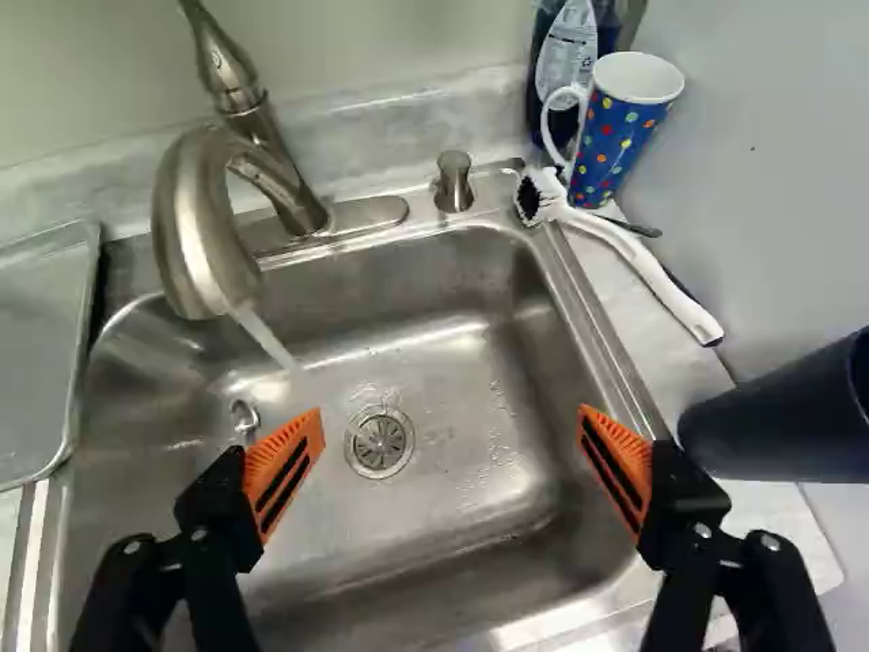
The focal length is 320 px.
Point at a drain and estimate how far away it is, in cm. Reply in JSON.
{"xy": [378, 440], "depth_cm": 52.3}
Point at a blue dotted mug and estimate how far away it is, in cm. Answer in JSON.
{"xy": [638, 84], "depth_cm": 31.5}
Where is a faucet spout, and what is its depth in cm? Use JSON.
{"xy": [209, 275], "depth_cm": 17.4}
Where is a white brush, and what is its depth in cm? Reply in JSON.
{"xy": [541, 196], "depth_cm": 37.3}
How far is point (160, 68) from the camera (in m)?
0.32
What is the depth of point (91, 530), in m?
0.30
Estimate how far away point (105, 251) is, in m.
0.41
